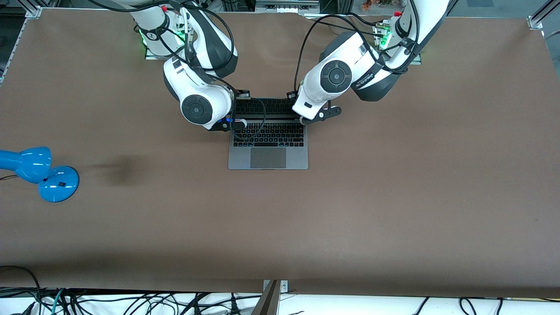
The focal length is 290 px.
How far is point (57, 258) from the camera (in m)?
0.99
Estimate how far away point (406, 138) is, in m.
1.14
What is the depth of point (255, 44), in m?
1.26
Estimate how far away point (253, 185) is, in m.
1.07
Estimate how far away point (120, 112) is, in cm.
116.8
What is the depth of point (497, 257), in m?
0.99
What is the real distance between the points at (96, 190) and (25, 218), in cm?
26.1
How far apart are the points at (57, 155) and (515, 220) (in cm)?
173.7
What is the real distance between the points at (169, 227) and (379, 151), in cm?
83.9
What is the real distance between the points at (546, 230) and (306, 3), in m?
1.98
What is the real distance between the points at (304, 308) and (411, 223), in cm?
47.8
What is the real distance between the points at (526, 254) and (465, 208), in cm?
24.0
